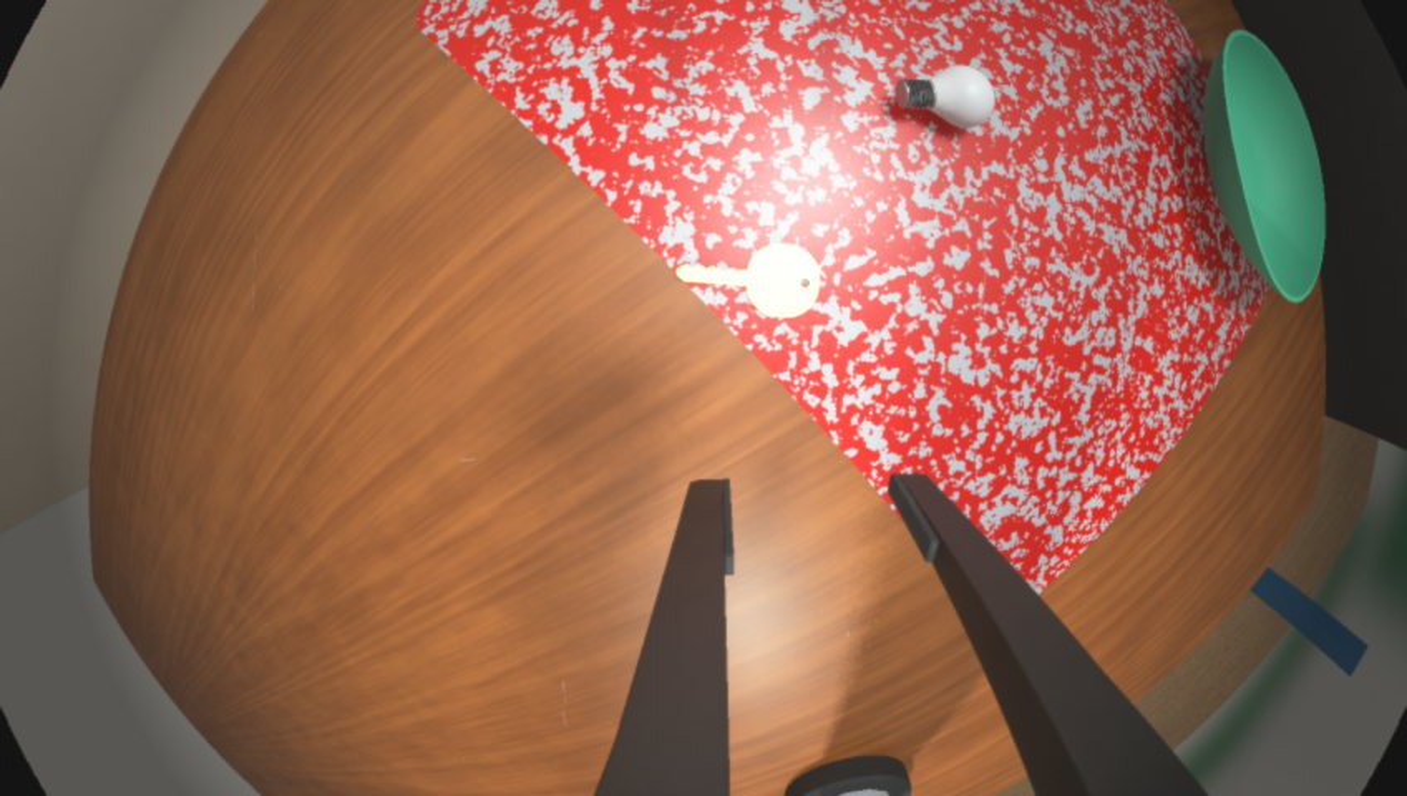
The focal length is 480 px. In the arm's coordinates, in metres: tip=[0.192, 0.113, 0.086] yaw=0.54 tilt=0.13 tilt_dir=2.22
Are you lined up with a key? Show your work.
Key: at (769, 279)
Spot straight below the gripper: (772, 394)
Error right in the image ≈ -0.002 m
Error up in the image ≈ 0.044 m
Image right, in the arm's axes = (cos(yaw), sin(yaw)) = (cos(0.54), sin(0.54)) = (0.858, 0.514)
Image up, in the arm's axes = (-sin(yaw), cos(yaw)) = (-0.514, 0.858)
Move = error right · image right + error up · image up = -0.002 · (0.858, 0.514) + 0.044 · (-0.514, 0.858) = (-0.024, 0.037) m
New position = tip + move = (0.192, 0.113) + (-0.024, 0.037) = (0.168, 0.150) m
Distance to move = √((-0.024)² + 0.037²) = 0.044 m
Lined up (within 0.02 m)? 0.044 ≥ 0.02, so no
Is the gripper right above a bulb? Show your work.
Bulb: at (949, 95)
Spot straight below the gripper: (772, 394)
Error right in the image ≈ 0.065 m
Error up in the image ≈ 0.116 m
Image right, in the arm's axes = (cos(yaw), sin(yaw)) = (cos(0.54), sin(0.54)) = (0.858, 0.514)
Image up, in the arm's axes = (-sin(yaw), cos(yaw)) = (-0.514, 0.858)
Move = error right · image right + error up · image up = 0.065 · (0.858, 0.514) + 0.116 · (-0.514, 0.858) = (-0.004, 0.133) m
New position = tip + move = (0.192, 0.113) + (-0.004, 0.133) = (0.188, 0.246) m
Distance to move = √((-0.004)² + 0.133²) = 0.133 m
Lined up (within 0.02 m)? 0.133 ≥ 0.02, so no
